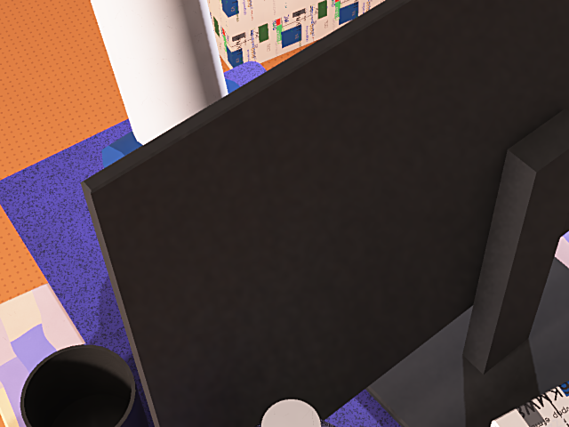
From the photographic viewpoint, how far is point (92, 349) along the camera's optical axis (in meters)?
0.807

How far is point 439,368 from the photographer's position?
86.8cm

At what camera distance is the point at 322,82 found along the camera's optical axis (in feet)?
1.553

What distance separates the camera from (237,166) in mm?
472

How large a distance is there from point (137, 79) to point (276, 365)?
23.7cm

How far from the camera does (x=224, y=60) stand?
2364 millimetres

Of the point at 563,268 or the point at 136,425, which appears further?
the point at 563,268

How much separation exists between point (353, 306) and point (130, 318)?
0.206 meters

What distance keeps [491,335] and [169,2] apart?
362 millimetres

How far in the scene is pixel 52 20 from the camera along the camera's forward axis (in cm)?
247.2

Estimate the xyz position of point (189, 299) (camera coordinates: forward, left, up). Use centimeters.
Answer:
(52.0, 4.8, -4.4)

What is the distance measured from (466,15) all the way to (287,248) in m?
0.154

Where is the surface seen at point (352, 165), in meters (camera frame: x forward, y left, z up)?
(0.542, -0.036, 0.025)

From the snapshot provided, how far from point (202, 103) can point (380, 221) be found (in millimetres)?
213

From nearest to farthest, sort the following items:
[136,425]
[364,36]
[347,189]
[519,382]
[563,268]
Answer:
[364,36] → [347,189] → [136,425] → [519,382] → [563,268]

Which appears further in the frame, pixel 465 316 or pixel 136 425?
pixel 465 316

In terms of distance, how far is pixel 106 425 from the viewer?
85.3 cm

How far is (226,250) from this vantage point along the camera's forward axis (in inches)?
20.18

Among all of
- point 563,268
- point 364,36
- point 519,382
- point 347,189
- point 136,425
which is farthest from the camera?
point 563,268

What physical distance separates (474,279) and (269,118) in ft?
1.188

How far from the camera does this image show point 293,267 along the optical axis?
1.877 ft

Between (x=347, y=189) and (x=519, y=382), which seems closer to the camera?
(x=347, y=189)

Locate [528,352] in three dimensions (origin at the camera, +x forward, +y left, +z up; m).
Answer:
(0.875, -0.209, -0.119)
